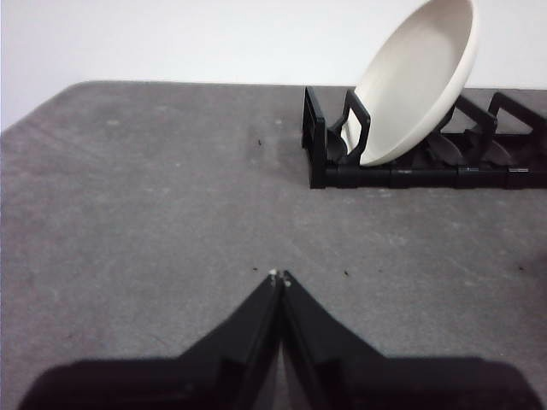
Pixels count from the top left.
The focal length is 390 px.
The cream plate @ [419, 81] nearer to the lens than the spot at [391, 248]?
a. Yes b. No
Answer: b
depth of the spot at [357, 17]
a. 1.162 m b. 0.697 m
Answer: b
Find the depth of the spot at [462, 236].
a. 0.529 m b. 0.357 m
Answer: b
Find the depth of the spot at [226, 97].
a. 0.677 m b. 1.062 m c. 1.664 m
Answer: a
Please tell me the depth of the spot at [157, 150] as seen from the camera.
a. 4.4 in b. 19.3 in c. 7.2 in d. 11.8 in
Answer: b
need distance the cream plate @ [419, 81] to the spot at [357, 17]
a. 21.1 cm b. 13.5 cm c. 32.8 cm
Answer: c
